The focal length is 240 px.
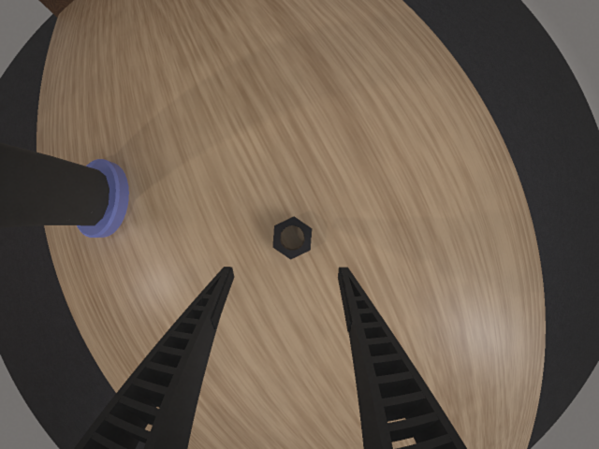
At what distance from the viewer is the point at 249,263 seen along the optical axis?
21.6cm

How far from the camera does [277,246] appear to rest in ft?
0.657

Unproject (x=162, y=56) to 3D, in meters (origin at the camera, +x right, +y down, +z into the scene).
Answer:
(-0.177, -0.217, 0.218)

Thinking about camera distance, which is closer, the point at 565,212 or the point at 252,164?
the point at 252,164

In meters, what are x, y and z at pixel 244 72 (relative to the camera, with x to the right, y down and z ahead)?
(-0.060, -0.166, 0.220)

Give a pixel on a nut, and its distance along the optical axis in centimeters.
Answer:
[289, 252], 20.0 centimeters

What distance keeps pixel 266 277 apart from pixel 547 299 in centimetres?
228.2

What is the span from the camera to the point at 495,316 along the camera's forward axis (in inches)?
8.71

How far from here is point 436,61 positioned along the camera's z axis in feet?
0.742

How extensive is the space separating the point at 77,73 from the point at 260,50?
1.091 feet

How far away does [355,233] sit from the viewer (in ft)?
0.719

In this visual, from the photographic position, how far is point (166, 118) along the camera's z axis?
0.712 feet

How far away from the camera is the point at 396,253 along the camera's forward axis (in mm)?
220

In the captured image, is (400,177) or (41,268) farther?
(41,268)

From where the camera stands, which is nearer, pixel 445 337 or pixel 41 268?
pixel 445 337

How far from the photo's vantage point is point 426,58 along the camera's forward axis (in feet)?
0.740

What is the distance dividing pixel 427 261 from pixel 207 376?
0.267m

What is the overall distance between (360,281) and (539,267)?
11.93 inches
